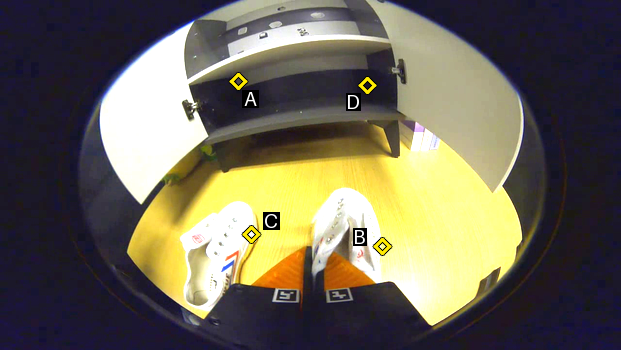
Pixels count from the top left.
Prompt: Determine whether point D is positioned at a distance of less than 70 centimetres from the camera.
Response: Yes.

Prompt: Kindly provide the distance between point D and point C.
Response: 63.4 centimetres.

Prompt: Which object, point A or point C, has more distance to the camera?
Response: Point A.

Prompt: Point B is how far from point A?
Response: 72.1 centimetres.

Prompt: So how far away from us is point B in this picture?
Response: 18.9 centimetres.

